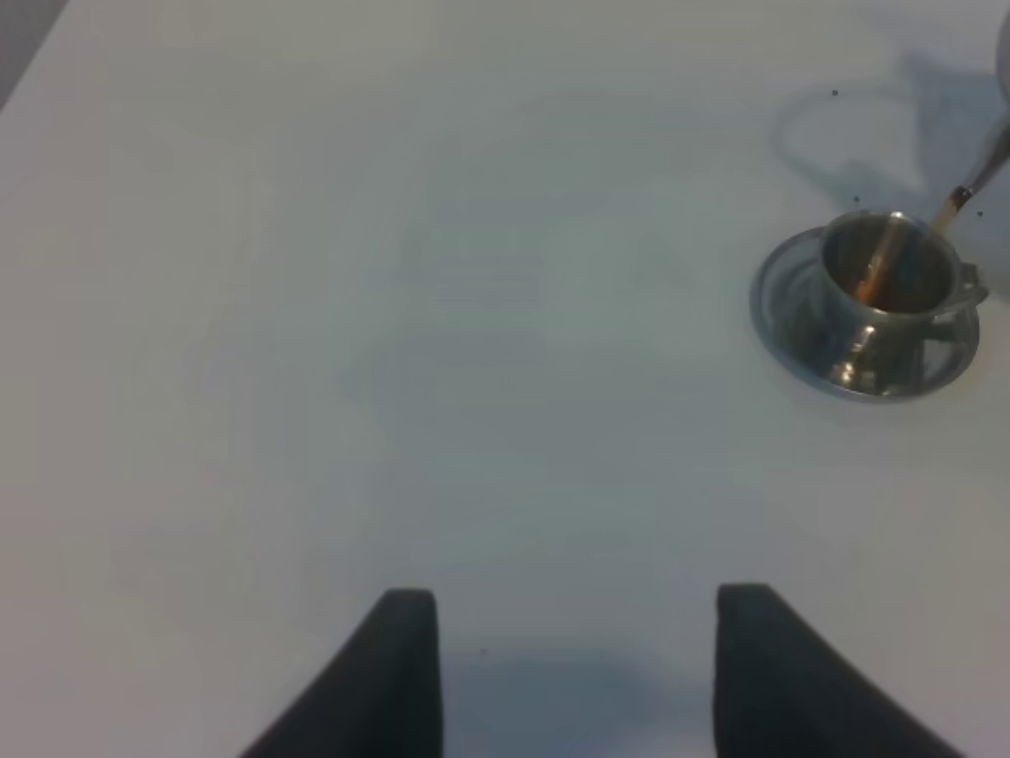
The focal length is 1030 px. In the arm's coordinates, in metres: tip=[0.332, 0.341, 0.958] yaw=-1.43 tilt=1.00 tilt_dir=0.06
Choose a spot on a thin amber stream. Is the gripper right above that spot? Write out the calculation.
Thin amber stream: at (951, 210)
Spot straight below the gripper: below the image
Gap right in the image: about 0.201 m
Gap up in the image: about 0.261 m
Image right, in the arm's axes = (cos(yaw), sin(yaw)) = (cos(-1.43), sin(-1.43)) = (0.140, -0.990)
Image up, in the arm's axes = (-sin(yaw), cos(yaw)) = (0.990, 0.140)
Move = gap right * image right + gap up * image up = 0.201 * (0.140, -0.990) + 0.261 * (0.990, 0.140) = (0.287, -0.162) m
Goal = tip + move = (0.332, 0.341) + (0.287, -0.162) = (0.619, 0.179) m
Length of the move = sqrt(0.287^2 + (-0.162)^2) = 0.330 m
Lined up (within 0.02 m)? 0.330 >= 0.02, so no
